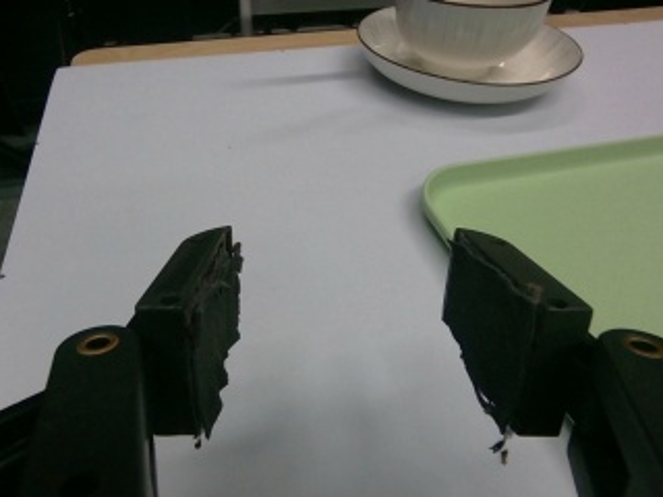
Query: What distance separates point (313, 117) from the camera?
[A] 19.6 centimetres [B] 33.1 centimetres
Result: [B]
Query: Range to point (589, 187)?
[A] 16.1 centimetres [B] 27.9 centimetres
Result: [B]
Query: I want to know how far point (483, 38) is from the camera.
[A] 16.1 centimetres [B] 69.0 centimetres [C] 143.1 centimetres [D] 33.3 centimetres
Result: [D]
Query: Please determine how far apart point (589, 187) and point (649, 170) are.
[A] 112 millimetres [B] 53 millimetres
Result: [B]
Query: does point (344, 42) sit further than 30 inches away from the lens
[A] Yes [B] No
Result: [B]
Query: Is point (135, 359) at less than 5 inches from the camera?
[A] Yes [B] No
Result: [A]
